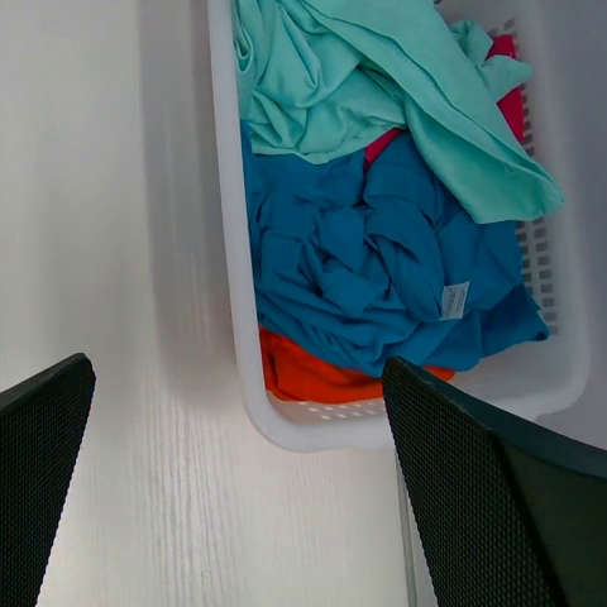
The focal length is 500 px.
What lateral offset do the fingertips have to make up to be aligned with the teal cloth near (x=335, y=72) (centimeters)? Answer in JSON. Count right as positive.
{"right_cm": 6.3}
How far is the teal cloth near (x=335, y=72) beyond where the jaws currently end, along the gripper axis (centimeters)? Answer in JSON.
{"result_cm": 24.4}
